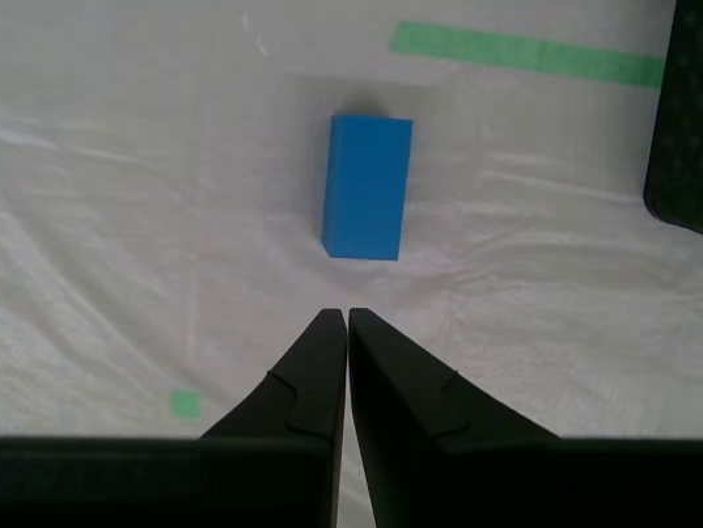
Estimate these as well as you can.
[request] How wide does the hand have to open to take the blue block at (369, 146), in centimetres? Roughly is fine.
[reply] 5 cm
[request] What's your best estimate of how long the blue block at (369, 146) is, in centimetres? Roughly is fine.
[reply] 8 cm
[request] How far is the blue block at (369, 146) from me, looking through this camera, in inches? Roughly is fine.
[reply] 11 in
